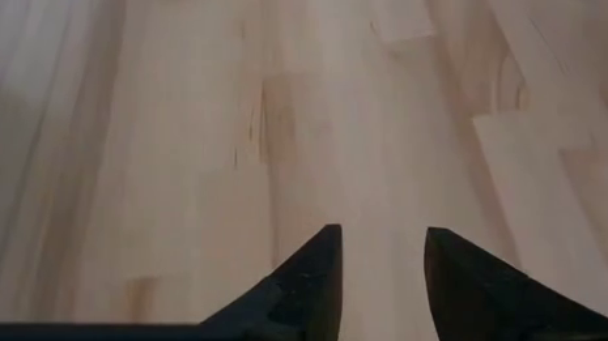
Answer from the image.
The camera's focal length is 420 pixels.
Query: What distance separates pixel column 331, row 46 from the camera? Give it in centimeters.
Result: About 33.3 cm.
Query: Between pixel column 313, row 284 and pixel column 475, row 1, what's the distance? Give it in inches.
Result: Straight line: 13.4 in.
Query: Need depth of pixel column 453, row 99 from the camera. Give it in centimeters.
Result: That's 29.1 cm.
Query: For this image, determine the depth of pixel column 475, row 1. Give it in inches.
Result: Maybe 13.3 in.
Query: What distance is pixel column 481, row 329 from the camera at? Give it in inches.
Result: Approximately 2.7 in.
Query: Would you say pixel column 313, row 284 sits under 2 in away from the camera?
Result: No.
